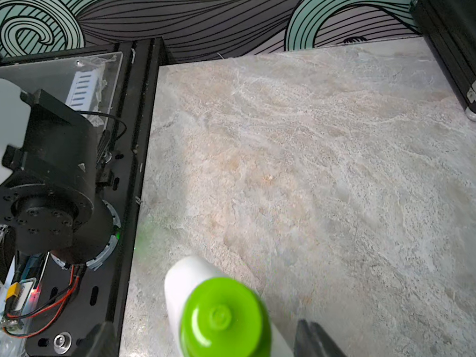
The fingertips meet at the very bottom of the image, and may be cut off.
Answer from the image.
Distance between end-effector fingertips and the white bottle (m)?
0.012
